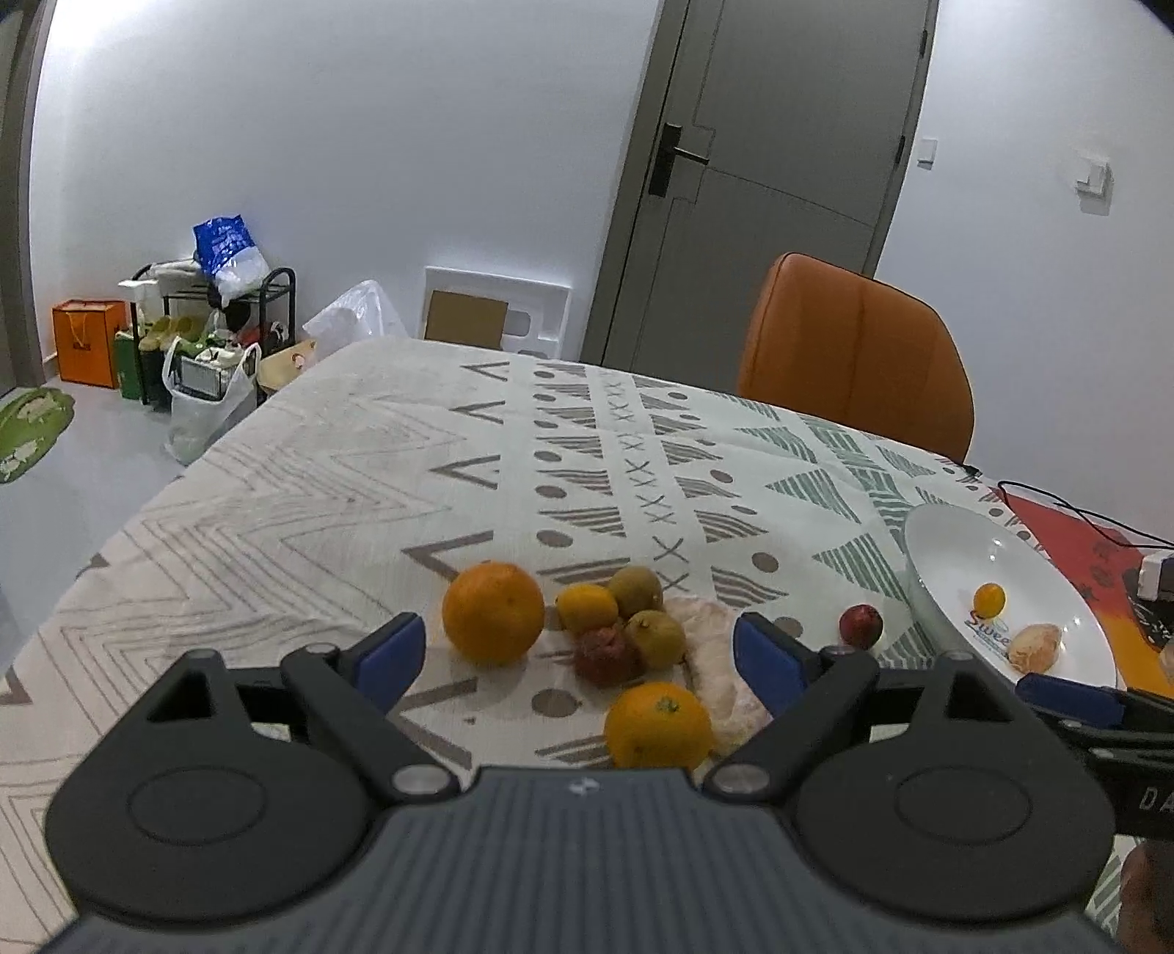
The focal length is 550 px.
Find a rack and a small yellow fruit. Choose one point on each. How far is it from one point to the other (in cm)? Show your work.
Rack: pixel (213, 331), depth ≈ 143.2 cm
Small yellow fruit: pixel (585, 606), depth ≈ 23.6 cm
Offset in the image plane ≈ 133.4 cm
Depth offset = 143.2 - 23.6 = 119.6 cm
Distance = √(offset in the image plane² + depth offset²) = √(133.4² + 119.6²) = 179.2 cm
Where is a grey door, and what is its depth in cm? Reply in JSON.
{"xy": [771, 184], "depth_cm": 142.7}
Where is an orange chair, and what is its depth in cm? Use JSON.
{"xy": [855, 353], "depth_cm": 78.4}
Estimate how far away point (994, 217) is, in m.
0.97
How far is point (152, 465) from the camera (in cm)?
131.8
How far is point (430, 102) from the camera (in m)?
1.29
